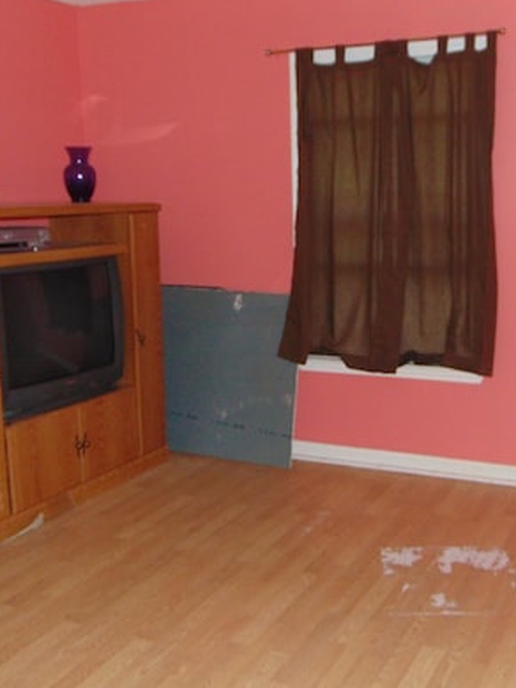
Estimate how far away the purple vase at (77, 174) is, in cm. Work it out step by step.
Opposite edges: (79, 145), (79, 203)
Physical span ≈ 30.3 cm
Span in pixels = 203 - 145 = 58 px
Focal length ≈ 840 px
Distance = focal length * physical span / span in pixels = 840 * 30.3 / 58 = 438.8 cm
